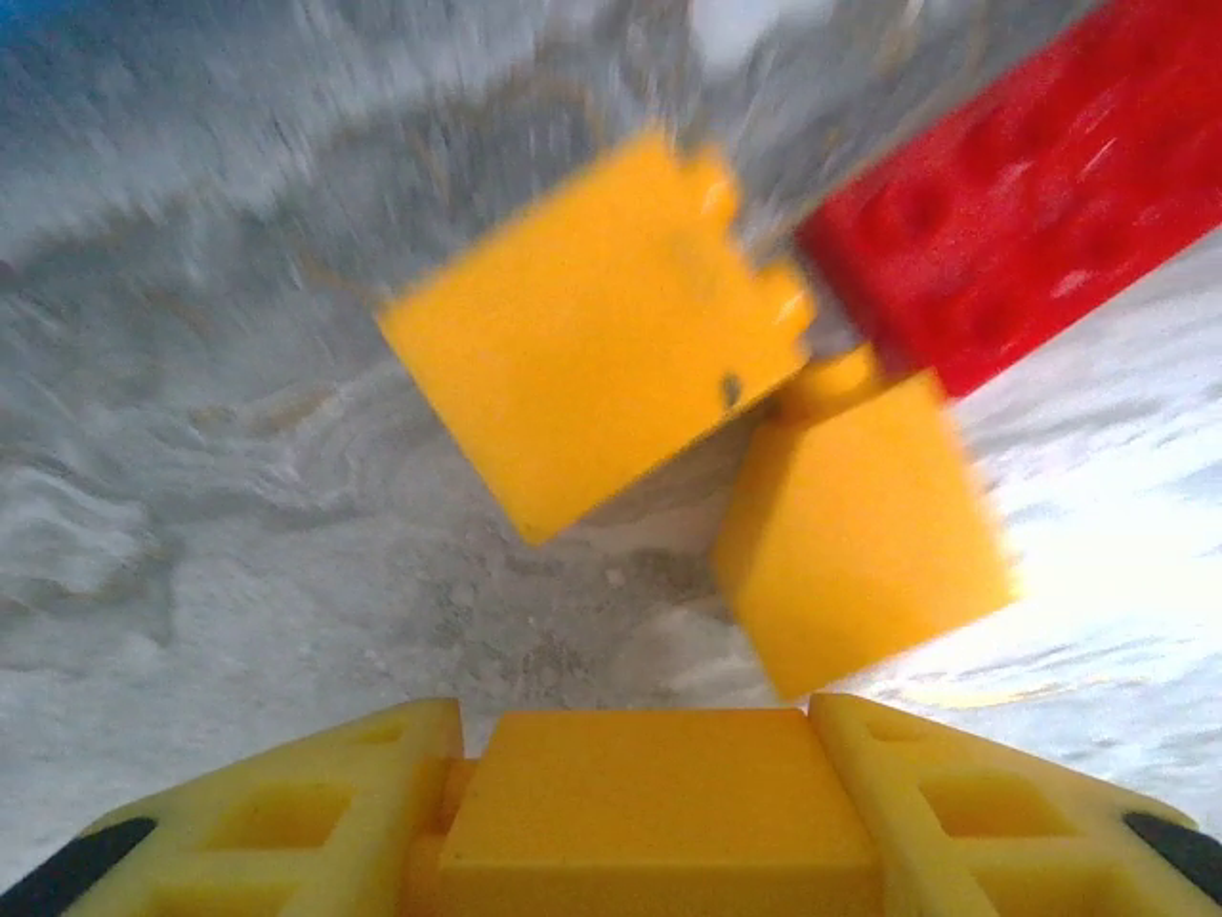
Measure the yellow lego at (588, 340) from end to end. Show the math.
True span ≈ 3.8 cm
Edges: (450, 432), (733, 244)
Span in pixels = √((733 − 450)² + (432 − 244)²) = 340 px
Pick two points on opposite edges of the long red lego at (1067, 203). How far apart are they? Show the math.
True span ≈ 3.0 cm
Edges: (987, 89), (1124, 285)
Span in pixels = √((1124 − 987)² + (285 − 89)²) = 239 px
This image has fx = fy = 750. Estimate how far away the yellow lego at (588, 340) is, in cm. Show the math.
Depth = focal length × true span ÷ span in pixels = 750 × 3.8 ÷ 340 = 8.4 cm
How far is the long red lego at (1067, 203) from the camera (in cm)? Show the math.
Depth = focal length × true span ÷ span in pixels = 750 × 3.0 ÷ 239 = 9.4 cm
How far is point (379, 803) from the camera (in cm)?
6.6
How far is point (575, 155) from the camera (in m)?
0.11
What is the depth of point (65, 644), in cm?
12.0
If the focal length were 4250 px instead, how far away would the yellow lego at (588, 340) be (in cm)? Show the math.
Depth = focal length × true span ÷ span in pixels = 4250 × 3.8 ÷ 340 = 47.5 cm
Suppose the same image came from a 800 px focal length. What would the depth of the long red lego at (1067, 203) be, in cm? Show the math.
Depth = focal length × true span ÷ span in pixels = 800 × 3.0 ÷ 239 = 10.0 cm
